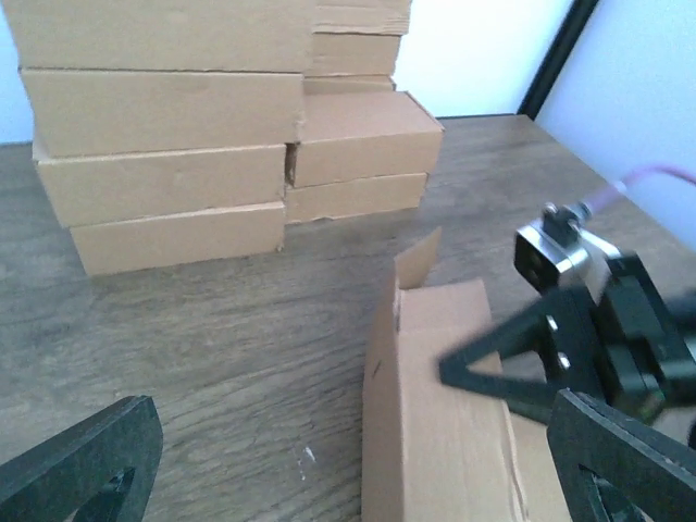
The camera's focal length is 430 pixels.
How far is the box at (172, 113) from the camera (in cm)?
29.4
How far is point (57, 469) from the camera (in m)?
0.06
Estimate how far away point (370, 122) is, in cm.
45.8
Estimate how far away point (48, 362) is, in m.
0.32
